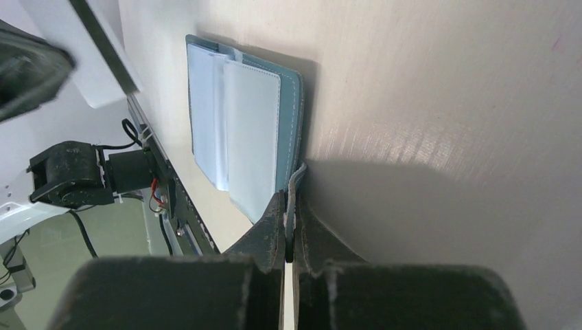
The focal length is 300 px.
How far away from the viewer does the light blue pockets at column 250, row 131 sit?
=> 0.162 m
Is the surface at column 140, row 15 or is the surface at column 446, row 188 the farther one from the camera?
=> the surface at column 140, row 15
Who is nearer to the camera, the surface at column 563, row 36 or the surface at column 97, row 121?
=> the surface at column 563, row 36
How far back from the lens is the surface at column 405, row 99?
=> 0.091 m
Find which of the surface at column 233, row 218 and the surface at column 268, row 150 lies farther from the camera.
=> the surface at column 233, row 218
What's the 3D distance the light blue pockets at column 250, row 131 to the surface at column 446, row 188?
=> 0.105 m
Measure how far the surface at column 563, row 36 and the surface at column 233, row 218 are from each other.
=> 0.223 m
